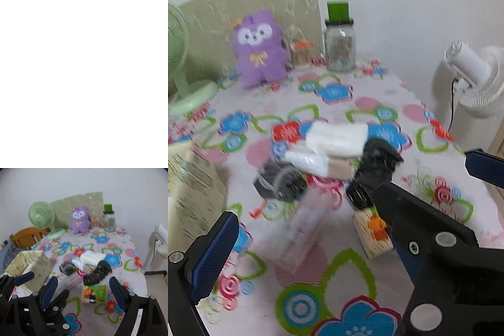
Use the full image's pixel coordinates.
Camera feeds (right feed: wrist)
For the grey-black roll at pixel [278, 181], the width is 6.4 cm.
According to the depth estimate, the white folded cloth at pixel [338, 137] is 29.9 cm from the camera.
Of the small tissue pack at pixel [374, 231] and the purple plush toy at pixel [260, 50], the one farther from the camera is the purple plush toy.
